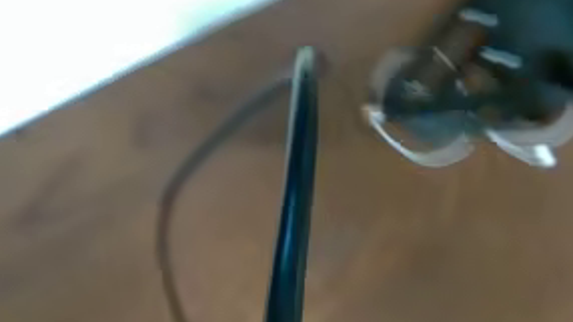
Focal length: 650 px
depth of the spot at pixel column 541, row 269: 25 in
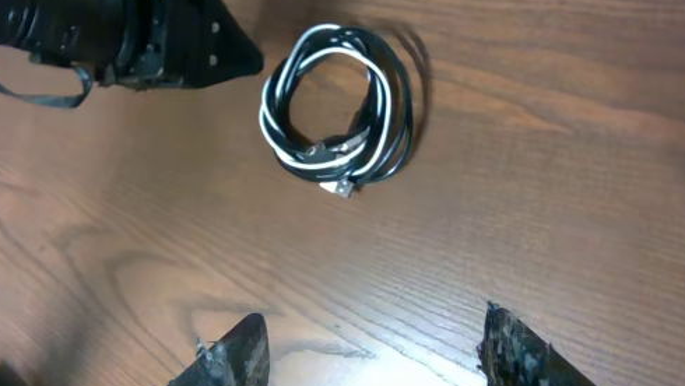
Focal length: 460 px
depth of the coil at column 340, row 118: 14 in
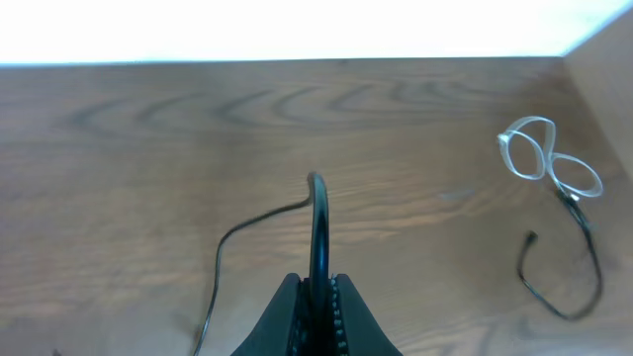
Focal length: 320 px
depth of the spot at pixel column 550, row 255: 24 in
